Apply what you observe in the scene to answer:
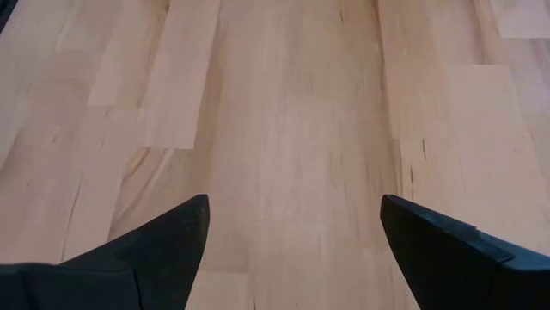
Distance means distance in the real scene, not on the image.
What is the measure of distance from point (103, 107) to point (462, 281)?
240 millimetres

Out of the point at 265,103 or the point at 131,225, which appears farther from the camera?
the point at 265,103

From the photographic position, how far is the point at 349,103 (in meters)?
0.20

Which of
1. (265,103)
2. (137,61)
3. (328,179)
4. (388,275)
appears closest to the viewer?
(388,275)

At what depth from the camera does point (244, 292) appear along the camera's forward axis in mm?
162

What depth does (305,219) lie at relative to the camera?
0.18m

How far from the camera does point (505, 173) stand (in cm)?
18.0

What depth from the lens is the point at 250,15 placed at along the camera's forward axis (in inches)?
9.49

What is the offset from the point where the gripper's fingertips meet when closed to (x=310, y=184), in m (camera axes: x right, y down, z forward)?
(0.014, -0.001, 0.075)

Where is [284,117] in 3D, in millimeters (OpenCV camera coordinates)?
(8, -29, 203)

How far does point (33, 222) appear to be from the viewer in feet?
0.60

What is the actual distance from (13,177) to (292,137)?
200 millimetres

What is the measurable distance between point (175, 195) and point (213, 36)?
0.448 feet

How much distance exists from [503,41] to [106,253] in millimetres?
292

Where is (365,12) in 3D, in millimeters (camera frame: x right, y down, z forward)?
(79, -123, 236)

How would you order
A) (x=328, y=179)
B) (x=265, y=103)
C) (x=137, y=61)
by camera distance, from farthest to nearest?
(x=137, y=61), (x=265, y=103), (x=328, y=179)

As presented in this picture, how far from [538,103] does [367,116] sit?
0.401 feet

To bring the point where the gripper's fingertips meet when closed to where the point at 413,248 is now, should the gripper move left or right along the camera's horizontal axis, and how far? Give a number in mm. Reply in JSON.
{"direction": "right", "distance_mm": 34}

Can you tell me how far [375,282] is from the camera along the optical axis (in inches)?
6.33

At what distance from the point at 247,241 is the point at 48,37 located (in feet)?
0.82

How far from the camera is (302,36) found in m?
0.23

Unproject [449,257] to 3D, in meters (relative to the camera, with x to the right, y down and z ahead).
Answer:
(0.046, 0.026, 0.072)

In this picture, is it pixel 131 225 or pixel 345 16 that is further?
pixel 345 16

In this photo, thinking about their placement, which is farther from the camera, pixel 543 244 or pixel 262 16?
pixel 262 16

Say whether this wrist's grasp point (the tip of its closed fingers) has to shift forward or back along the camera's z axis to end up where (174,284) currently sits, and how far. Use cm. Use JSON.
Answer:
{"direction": "back", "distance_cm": 3.2}

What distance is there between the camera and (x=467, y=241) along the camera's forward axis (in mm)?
68

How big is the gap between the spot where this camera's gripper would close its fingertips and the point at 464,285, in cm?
5.7
